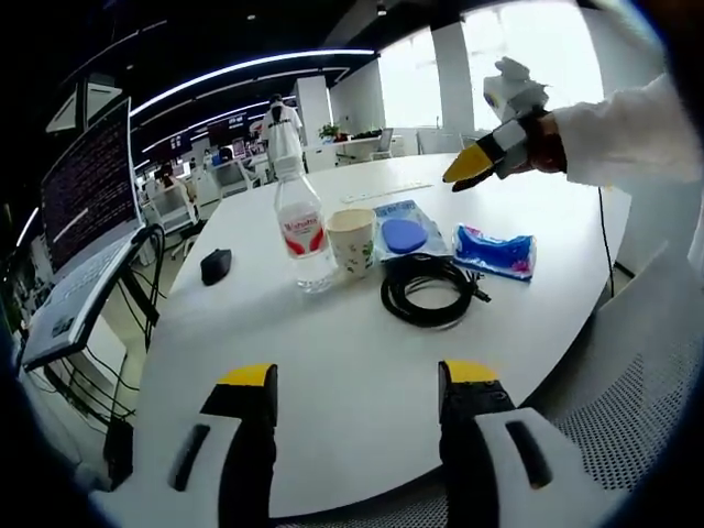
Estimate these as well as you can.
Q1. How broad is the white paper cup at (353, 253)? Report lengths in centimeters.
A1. 5.4 cm

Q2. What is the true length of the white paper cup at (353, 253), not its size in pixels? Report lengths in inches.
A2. 3.7 in

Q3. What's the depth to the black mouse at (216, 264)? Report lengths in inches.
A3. 14.2 in

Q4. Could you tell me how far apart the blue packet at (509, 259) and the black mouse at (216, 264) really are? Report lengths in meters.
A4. 0.491 m

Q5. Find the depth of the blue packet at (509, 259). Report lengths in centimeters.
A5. 30.0 cm

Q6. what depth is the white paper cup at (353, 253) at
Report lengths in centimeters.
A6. 29.5 cm

